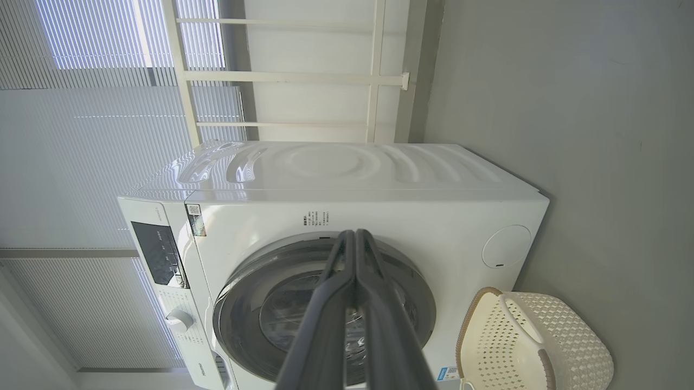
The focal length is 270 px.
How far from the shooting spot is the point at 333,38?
100.3 centimetres

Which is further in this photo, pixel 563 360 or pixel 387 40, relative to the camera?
pixel 387 40

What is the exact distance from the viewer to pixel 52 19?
952 mm

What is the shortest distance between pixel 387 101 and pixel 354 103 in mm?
142

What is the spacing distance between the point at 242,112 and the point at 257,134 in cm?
10.2

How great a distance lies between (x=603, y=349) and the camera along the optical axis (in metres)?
0.343

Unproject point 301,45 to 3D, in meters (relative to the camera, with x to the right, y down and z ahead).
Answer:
(-0.165, -0.555, 0.999)

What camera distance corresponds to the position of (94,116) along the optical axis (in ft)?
3.648

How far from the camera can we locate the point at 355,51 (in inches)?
40.37

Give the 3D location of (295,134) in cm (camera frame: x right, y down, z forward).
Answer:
(-21.4, -24.4, 113.3)

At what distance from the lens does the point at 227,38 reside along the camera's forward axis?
38.20 inches

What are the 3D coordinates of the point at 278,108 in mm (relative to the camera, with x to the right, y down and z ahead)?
(-275, -345, 1092)

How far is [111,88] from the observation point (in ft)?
3.535

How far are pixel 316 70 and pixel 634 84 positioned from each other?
3.069ft

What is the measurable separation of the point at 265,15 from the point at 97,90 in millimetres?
789

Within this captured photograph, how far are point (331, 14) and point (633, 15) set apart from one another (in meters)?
0.895

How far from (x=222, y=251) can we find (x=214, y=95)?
2.765 feet

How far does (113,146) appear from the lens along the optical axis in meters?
1.170

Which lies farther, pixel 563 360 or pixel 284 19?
pixel 284 19

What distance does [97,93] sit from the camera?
1.080 m
